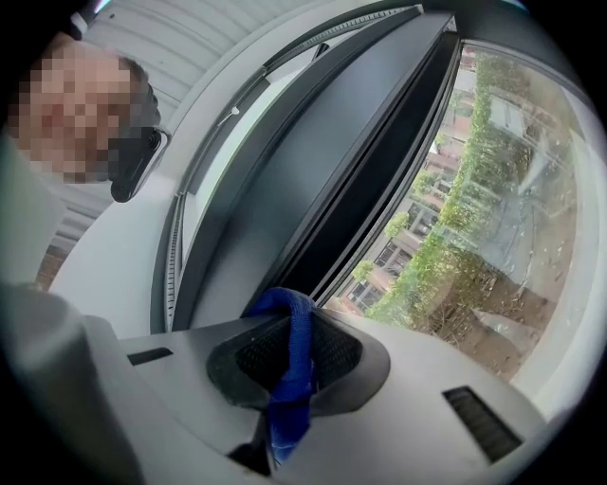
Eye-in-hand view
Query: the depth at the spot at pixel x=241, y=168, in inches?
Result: Approximately 4.0in.
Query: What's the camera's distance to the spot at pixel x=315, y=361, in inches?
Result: Approximately 3.5in.
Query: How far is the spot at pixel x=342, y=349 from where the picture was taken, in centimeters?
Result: Approximately 6.9cm.
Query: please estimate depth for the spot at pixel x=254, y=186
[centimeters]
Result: Approximately 10.6cm.
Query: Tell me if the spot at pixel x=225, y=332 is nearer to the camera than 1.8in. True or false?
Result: False.
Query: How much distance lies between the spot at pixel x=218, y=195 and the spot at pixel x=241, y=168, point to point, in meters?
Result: Approximately 0.028m.
